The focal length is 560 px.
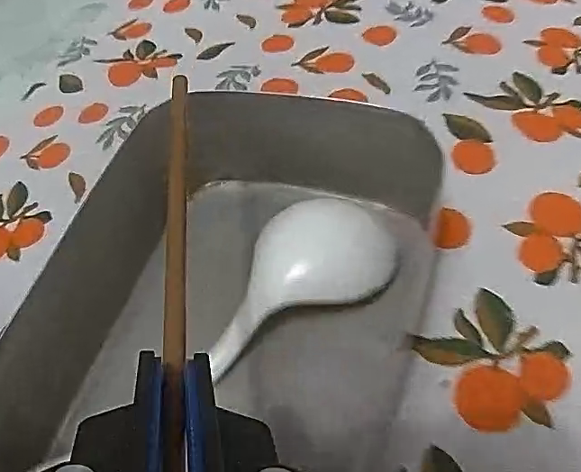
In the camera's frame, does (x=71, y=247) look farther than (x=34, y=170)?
No

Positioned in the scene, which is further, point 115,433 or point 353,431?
point 353,431

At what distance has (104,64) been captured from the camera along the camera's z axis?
344 mm

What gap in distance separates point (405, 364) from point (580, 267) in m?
0.087

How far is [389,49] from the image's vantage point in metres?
0.309

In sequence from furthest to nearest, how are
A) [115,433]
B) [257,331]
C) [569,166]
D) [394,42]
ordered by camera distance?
[394,42] → [569,166] → [257,331] → [115,433]

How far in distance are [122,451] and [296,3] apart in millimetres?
337

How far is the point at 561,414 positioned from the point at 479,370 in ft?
0.119

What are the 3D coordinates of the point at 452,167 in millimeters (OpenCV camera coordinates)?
(76, -31, 250)

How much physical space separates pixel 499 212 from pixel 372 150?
0.067m

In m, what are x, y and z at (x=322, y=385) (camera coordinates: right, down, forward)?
(0.013, 0.053, 0.195)

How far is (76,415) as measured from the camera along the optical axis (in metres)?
0.201

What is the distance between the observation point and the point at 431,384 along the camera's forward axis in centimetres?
19.2

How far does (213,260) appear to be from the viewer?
0.235 m

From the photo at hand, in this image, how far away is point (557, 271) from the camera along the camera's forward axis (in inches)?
8.27

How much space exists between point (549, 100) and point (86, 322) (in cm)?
25.1

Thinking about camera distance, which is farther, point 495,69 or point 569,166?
point 495,69

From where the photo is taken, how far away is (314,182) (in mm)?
243

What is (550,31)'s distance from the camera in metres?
0.302

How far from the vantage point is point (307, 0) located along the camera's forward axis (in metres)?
0.357

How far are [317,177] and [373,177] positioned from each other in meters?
0.028

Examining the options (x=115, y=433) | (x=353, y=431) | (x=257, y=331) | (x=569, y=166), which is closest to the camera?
(x=115, y=433)

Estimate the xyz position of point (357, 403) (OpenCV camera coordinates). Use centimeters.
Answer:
(2.5, 5.8, 19.0)
